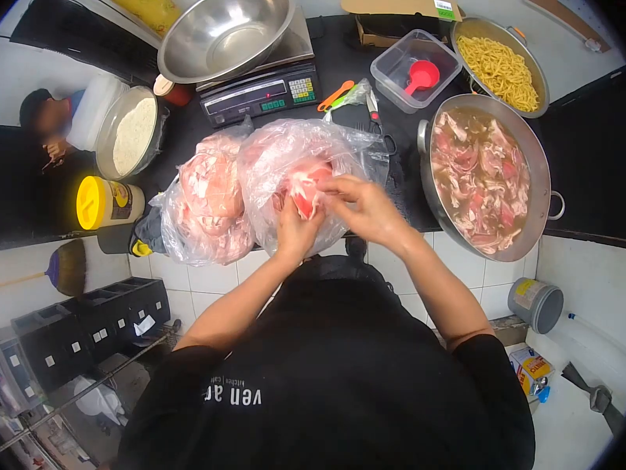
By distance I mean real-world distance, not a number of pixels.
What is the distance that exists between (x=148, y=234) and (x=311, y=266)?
22.95 inches

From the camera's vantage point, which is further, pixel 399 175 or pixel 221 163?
pixel 399 175

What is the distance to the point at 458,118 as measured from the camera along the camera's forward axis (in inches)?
18.18

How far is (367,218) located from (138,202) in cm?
76.3

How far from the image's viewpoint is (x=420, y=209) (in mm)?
613

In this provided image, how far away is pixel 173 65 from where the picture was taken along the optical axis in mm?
443

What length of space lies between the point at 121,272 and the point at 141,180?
1.45m

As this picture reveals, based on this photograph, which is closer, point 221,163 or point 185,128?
point 221,163

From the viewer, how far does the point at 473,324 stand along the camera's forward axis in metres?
0.28

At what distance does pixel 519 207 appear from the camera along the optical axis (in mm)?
453

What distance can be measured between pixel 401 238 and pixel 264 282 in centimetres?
21.1

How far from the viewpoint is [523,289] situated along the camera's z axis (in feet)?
3.72

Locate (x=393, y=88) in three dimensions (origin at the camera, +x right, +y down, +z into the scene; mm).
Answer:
(199, -353, 479)

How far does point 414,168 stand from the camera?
590mm

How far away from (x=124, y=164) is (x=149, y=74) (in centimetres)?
35.1

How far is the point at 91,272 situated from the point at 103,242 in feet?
2.83

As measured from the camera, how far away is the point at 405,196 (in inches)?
24.06

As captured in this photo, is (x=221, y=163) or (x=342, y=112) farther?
(x=342, y=112)

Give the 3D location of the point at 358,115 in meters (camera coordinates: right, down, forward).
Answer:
(0.126, -0.322, 0.587)

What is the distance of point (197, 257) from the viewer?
1.693ft

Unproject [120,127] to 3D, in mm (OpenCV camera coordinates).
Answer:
(-748, -430, 647)
